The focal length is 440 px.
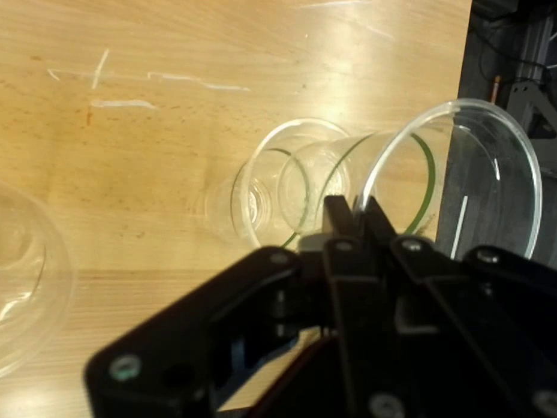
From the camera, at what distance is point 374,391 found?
0.07m

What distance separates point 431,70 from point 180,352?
409mm

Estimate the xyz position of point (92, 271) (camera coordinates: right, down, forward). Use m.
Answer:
(-0.131, 0.044, 0.309)

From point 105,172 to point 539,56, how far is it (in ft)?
5.98

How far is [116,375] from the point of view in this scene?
7.7cm

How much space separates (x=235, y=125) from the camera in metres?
0.34

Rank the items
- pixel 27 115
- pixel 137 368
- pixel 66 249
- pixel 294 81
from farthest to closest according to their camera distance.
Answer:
1. pixel 294 81
2. pixel 66 249
3. pixel 27 115
4. pixel 137 368

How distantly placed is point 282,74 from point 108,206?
0.552 feet

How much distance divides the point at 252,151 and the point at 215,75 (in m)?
0.06

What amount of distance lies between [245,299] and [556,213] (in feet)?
7.87

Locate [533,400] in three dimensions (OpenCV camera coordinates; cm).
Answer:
(3.9, 2.9, 6.7)

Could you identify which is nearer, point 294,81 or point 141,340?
point 141,340

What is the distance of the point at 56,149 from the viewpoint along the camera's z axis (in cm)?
28.9

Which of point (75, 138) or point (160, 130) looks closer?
point (75, 138)

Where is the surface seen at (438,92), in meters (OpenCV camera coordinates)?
(0.156, -0.113, 0.430)

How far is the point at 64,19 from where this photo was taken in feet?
0.92

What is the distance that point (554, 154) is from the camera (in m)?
1.53

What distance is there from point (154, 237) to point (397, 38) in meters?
0.28

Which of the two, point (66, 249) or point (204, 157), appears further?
point (204, 157)

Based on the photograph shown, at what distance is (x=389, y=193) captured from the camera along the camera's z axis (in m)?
0.42

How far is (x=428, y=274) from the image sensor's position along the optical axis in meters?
0.11

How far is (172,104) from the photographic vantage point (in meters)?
0.32

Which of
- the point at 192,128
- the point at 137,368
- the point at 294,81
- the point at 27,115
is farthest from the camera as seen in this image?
the point at 294,81
